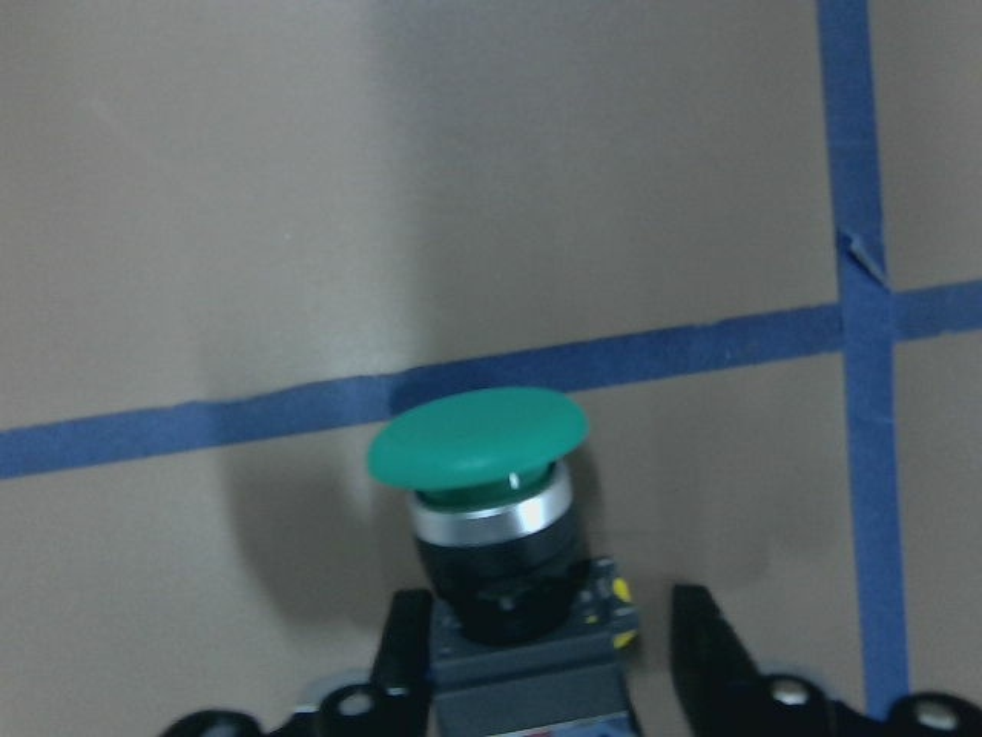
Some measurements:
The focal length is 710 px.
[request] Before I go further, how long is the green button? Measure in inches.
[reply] 1.4 in
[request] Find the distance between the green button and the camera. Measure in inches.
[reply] 4.4 in
